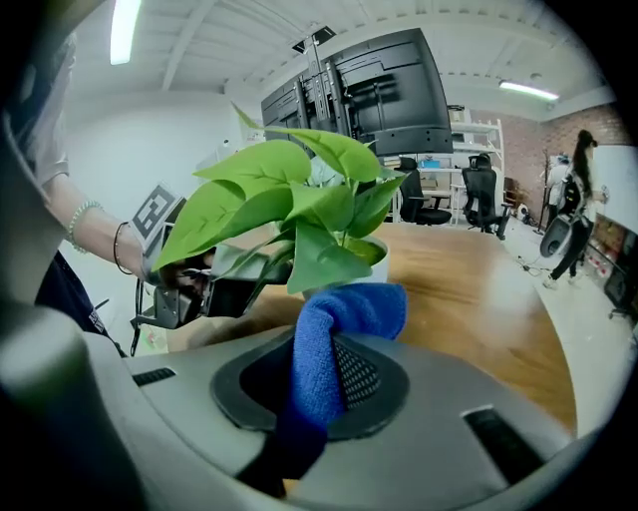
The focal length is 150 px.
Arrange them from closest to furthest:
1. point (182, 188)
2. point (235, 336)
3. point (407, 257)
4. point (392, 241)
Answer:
point (235, 336) → point (407, 257) → point (392, 241) → point (182, 188)

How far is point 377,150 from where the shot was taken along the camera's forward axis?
1.904ft

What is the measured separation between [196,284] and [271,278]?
91mm

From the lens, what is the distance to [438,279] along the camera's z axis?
0.196 meters

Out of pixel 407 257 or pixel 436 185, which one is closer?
pixel 407 257

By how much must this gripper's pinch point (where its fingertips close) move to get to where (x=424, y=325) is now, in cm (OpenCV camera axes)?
(12.7, 2.7, 3.2)

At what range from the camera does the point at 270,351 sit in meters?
0.070

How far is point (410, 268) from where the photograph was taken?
0.780 ft

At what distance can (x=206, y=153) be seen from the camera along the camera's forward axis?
1.492 meters

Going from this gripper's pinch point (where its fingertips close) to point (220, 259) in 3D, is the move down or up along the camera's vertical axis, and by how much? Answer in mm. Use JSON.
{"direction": "up", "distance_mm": 48}

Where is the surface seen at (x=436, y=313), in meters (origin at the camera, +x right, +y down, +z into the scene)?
(0.143, 0.071, 0.147)

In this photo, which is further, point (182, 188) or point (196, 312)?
point (182, 188)

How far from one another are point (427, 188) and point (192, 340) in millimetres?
3646

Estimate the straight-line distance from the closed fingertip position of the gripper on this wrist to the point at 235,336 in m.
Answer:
0.131

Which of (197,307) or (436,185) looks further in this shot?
(436,185)

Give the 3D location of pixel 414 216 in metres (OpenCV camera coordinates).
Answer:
(1.135, -0.451, 1.559)

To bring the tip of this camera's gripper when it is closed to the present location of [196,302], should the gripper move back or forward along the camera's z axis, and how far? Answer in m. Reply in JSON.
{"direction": "forward", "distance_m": 0.023}

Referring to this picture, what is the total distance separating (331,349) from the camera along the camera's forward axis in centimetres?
8.5

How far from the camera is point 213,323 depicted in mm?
193

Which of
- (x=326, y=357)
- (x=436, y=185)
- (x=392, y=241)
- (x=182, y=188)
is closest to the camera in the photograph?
(x=326, y=357)

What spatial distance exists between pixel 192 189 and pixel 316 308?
87.75 inches

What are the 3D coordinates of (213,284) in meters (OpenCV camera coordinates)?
(-0.116, 0.034, 0.149)

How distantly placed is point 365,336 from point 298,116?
968 mm

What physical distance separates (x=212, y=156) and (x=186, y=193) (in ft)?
1.944

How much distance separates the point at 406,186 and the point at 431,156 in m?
1.680

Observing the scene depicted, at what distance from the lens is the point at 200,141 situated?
1392 mm

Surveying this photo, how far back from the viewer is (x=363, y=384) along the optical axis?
62 mm
